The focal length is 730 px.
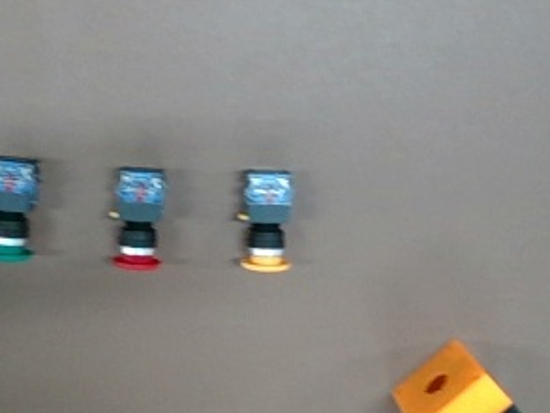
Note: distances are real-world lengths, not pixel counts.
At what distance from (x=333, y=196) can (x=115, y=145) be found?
0.580 feet

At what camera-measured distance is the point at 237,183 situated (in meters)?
0.58

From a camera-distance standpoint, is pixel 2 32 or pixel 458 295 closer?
pixel 2 32

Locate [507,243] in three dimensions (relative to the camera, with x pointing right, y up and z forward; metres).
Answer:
(0.192, -0.030, 0.605)

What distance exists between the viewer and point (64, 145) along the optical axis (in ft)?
1.84

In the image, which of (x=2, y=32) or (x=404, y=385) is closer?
(x=2, y=32)

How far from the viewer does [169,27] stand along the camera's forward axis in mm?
551

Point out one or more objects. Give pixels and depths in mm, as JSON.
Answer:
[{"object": "green-capped button", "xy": [6, 213], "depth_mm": 547}, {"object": "orange cube", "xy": [453, 393], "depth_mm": 557}]

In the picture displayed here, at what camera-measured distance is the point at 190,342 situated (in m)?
0.60

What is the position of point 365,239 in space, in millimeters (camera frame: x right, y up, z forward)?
(73, -27, 595)

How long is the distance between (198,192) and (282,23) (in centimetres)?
14.7

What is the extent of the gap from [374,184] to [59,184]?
0.25m

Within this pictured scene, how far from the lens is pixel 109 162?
56.7cm

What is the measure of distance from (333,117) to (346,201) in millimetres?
69

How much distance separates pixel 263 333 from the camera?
60.4cm

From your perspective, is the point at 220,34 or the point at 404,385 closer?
the point at 220,34

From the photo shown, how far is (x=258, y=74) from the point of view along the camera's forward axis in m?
0.56

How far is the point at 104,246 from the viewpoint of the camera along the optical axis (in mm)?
579
